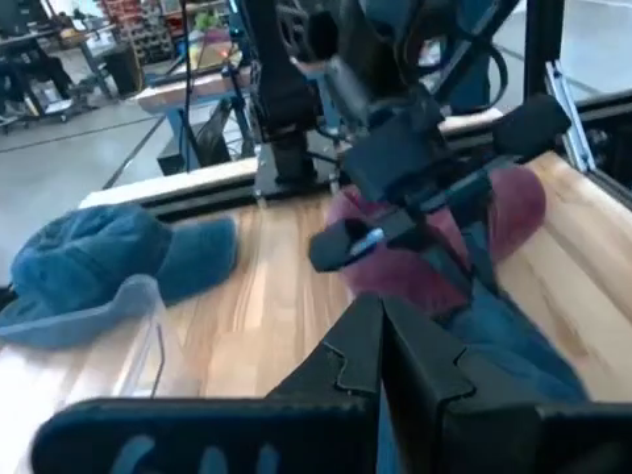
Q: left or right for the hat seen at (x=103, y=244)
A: left
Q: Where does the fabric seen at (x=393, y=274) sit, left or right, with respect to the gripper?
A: right
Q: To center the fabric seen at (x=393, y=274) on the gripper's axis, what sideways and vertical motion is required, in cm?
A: right 2.7 centimetres, down 9.6 centimetres
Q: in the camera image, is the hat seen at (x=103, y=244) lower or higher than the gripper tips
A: higher
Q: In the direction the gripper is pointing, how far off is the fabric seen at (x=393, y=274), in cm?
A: roughly 23.7 centimetres
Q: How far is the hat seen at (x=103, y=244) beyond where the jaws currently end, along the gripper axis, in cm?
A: roughly 32.6 centimetres
